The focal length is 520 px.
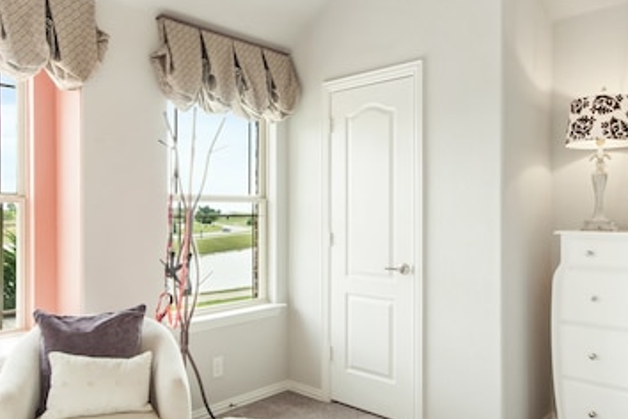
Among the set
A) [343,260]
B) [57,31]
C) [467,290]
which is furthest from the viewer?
[343,260]

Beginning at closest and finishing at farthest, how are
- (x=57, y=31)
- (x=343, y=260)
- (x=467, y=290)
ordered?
(x=57, y=31) → (x=467, y=290) → (x=343, y=260)

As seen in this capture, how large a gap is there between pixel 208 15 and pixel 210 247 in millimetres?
1471

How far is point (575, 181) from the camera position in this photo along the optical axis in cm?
328

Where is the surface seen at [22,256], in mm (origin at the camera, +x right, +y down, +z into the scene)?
(-1575, 254, 2653)

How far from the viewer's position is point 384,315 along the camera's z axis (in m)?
3.28

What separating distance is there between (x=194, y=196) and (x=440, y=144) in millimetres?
1519

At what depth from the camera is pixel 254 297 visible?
147 inches

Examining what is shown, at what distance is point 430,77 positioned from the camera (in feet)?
10.1

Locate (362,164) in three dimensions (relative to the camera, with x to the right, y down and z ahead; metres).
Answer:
(0.29, -0.28, 3.40)

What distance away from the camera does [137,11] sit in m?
2.87

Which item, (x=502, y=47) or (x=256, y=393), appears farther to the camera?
(x=256, y=393)

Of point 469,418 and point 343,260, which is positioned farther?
point 343,260

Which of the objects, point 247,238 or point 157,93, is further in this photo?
point 247,238

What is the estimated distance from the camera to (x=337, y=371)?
350 centimetres

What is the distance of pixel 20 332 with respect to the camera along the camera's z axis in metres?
2.63

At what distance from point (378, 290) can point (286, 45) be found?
1808 millimetres

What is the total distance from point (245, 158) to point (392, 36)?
4.10 feet

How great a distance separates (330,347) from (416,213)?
3.65ft

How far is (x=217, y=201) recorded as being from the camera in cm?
345

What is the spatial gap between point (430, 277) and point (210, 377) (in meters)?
1.48

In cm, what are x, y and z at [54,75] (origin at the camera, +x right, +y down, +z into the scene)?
(-130, -67, 251)

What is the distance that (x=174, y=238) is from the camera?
10.5 feet
